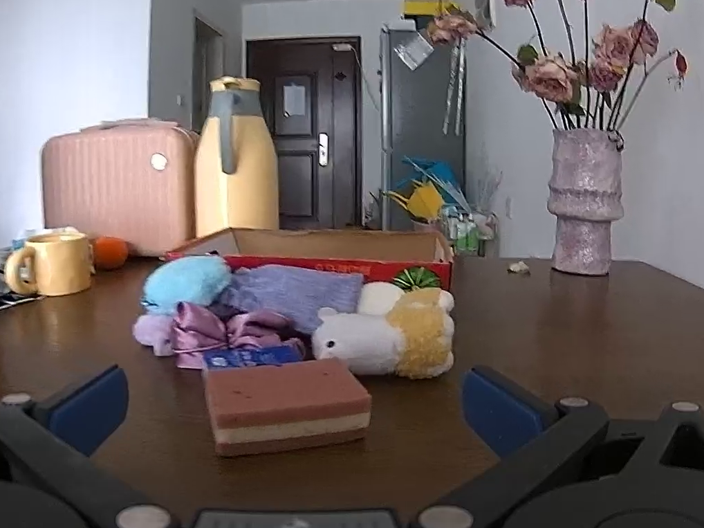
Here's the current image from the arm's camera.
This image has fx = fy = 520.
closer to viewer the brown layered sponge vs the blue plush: the brown layered sponge
